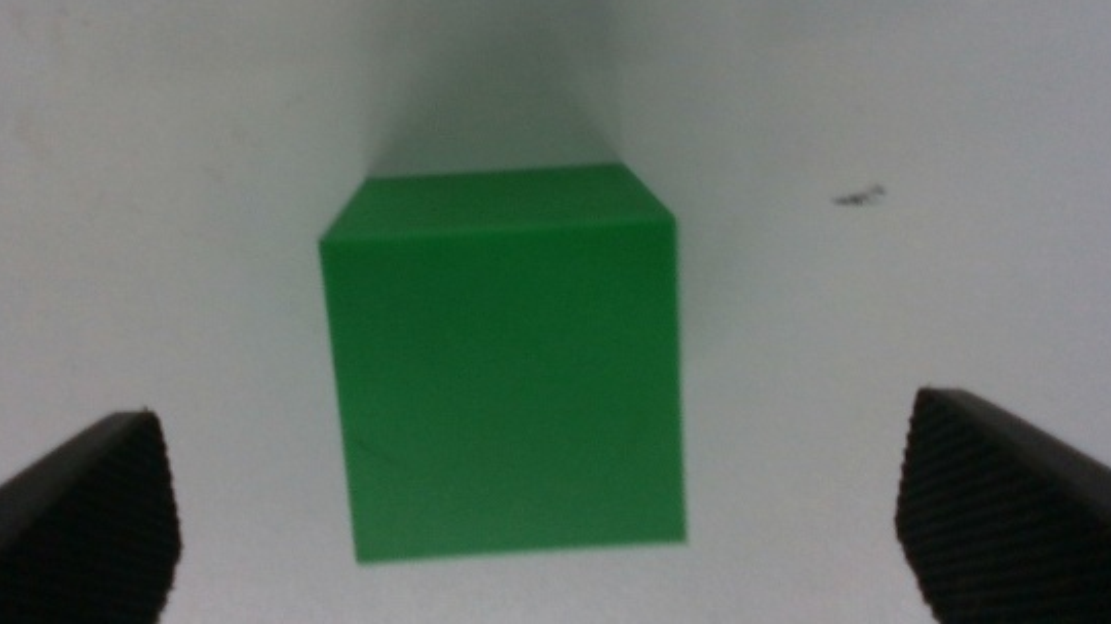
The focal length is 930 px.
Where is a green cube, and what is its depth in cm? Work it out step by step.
Location: (502, 282)
Opposite edges: (335, 372), (677, 350)
Size in pixels = sqrt((677 - 335)^2 + (372 - 350)^2) = 343 px
Actual size: about 5.1 cm
Distance = focal length * actual size / size in pixels = 930 * 5.1 / 343 = 13.8 cm
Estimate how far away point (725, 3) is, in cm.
16.5
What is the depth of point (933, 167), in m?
0.172
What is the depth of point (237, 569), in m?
0.194
